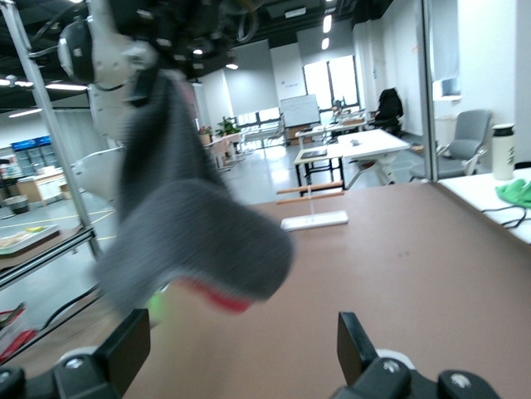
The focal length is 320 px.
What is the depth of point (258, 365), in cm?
55.5
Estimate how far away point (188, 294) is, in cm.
83.9
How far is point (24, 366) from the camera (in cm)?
67.0
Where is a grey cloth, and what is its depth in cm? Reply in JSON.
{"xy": [183, 229], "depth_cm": 20.1}
